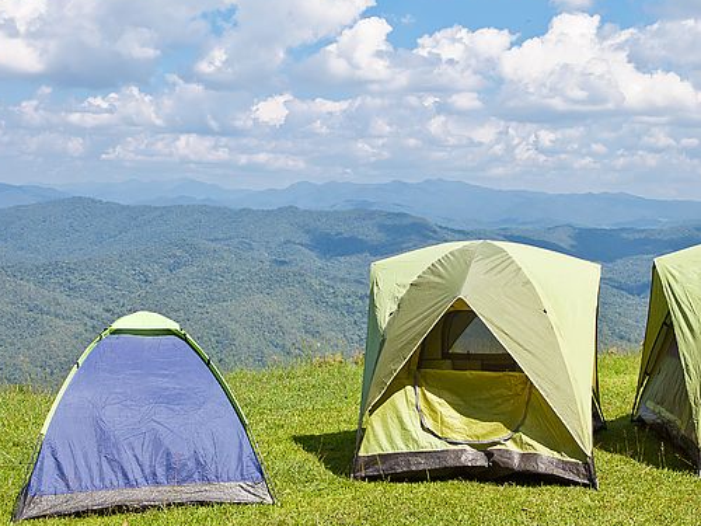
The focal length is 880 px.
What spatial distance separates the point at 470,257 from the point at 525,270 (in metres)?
0.71

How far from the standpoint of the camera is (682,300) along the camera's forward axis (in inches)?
444

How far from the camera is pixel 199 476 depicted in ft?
30.9

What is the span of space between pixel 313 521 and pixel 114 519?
1.96 metres

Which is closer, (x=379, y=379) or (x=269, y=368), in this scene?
(x=379, y=379)

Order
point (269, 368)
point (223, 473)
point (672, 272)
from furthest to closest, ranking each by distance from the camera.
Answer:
point (269, 368)
point (672, 272)
point (223, 473)

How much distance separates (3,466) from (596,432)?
309 inches

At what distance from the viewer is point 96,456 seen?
9365 mm

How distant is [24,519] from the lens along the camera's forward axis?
901cm

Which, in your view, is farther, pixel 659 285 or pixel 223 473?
pixel 659 285

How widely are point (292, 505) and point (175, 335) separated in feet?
7.73

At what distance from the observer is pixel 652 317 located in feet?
43.1

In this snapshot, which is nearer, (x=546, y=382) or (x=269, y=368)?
(x=546, y=382)

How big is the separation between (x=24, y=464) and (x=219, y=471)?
132 inches

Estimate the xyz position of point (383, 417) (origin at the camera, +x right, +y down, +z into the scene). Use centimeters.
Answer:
(40, 182, 1056)

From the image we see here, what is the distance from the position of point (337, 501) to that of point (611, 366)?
416 inches

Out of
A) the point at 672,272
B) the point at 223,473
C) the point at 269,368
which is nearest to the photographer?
the point at 223,473

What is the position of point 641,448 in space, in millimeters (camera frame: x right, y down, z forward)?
(3831, 2431, 11540)

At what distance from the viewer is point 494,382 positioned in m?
10.5

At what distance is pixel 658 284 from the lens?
12285 mm

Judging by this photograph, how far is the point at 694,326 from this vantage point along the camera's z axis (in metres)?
10.9

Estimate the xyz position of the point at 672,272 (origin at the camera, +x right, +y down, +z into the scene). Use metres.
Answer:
(4.37, 0.14, 11.72)

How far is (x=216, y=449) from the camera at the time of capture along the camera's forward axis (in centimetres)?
955
